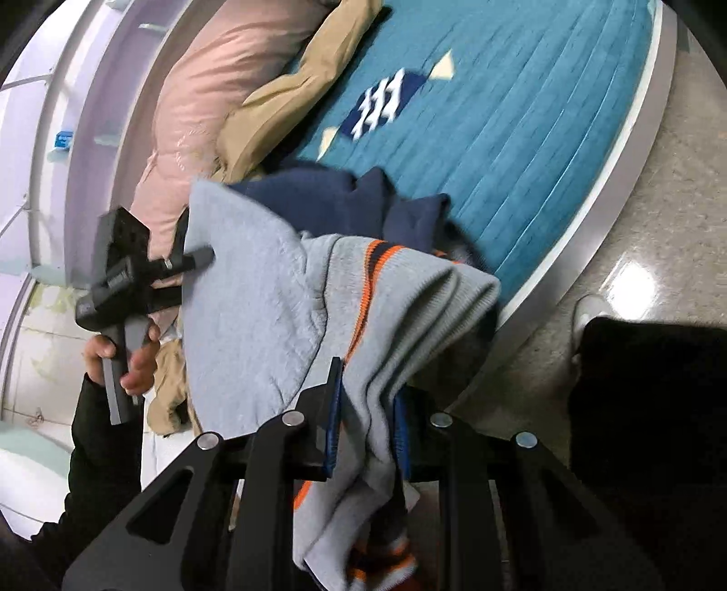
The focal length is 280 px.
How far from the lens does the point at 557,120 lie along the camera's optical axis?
0.335 ft

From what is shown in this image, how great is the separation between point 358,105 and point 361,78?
0.045 metres

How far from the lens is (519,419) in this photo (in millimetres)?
517

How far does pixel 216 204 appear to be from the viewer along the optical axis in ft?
0.673

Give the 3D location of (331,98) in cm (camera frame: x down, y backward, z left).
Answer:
(-23.0, -26.5, 3.6)

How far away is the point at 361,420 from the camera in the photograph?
93 millimetres

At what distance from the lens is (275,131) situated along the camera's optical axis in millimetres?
256

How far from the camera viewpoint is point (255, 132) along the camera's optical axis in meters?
0.257

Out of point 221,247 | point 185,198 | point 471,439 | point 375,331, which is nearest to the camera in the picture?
point 471,439

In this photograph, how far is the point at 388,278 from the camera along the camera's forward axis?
99mm

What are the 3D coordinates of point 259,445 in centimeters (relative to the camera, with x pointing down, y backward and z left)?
(3.9, -6.2, 2.7)

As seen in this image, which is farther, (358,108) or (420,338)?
(358,108)

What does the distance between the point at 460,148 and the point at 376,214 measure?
68mm

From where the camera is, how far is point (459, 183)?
0.144 meters

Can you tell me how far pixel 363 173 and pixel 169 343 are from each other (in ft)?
2.010

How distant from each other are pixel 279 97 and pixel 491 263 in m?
0.292

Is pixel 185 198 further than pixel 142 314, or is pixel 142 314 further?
pixel 185 198

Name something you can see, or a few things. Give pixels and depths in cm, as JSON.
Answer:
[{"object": "teal bedspread", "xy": [523, 150], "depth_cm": 11.8}]
